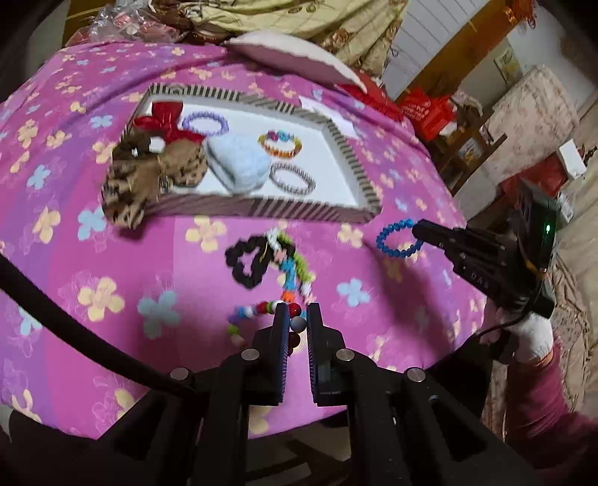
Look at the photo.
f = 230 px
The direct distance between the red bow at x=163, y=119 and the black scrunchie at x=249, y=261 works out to 217 millimeters.
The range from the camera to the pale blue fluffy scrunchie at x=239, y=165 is 218 millimeters.
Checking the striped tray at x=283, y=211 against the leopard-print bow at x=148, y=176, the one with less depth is the leopard-print bow.
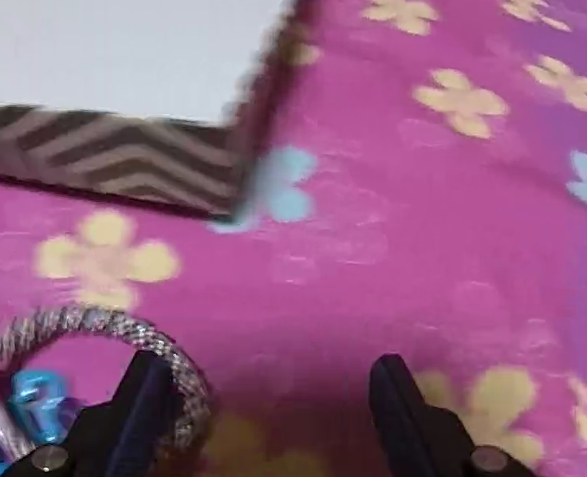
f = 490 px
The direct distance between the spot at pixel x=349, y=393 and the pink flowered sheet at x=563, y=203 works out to 113 millimeters.
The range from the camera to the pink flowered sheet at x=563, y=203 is 169 millimeters.
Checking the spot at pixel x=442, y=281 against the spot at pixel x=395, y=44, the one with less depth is the spot at pixel x=442, y=281.
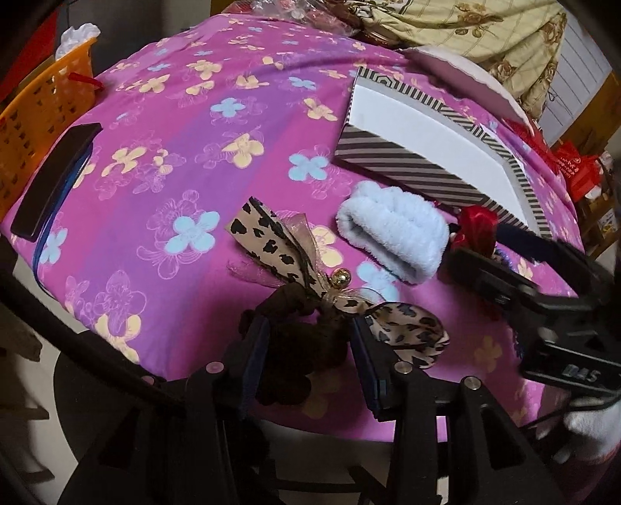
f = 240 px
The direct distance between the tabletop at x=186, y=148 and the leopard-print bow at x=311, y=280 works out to 170 millimeters.
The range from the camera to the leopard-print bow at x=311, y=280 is 136 millimeters.
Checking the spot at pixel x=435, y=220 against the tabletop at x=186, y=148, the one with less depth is the spot at pixel x=435, y=220.
